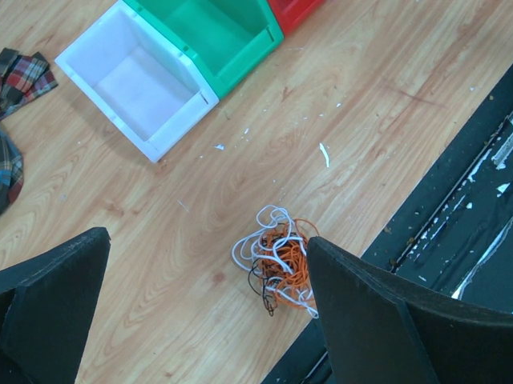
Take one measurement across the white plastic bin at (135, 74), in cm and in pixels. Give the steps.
Actual size ≈ 18.5 cm
Edge pixels: (89, 28), (188, 129)
Size in the image = √((188 - 89)² + (129 - 28)²) = 141 px
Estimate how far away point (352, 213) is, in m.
0.427
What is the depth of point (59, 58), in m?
0.445
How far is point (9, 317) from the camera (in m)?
0.077
